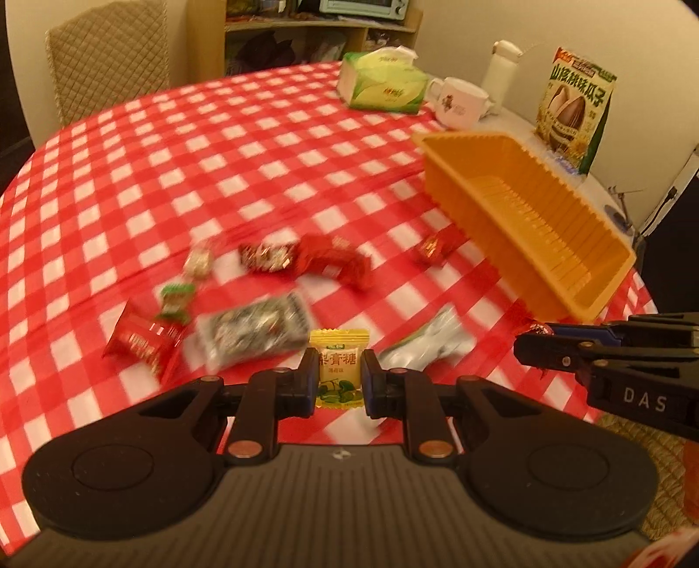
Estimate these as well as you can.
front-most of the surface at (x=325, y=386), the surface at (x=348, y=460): the surface at (x=348, y=460)
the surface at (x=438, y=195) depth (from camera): 36 cm
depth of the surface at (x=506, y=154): 42 cm
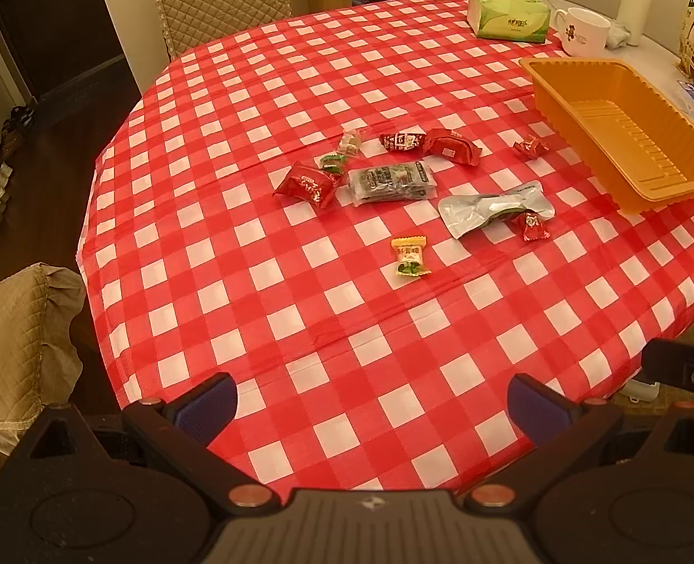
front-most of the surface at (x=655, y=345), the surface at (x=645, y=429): the surface at (x=645, y=429)
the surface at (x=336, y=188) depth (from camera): 42 cm
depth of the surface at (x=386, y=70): 57 cm
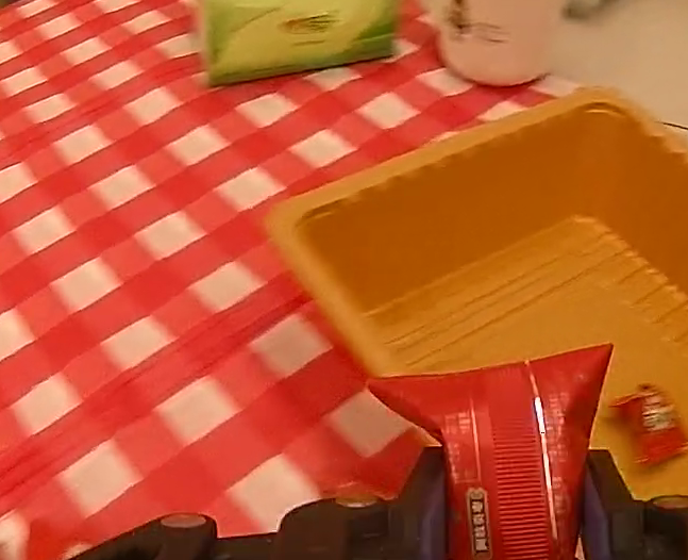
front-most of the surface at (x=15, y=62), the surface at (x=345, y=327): the surface at (x=345, y=327)
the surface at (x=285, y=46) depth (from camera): 51 cm
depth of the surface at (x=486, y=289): 40 cm
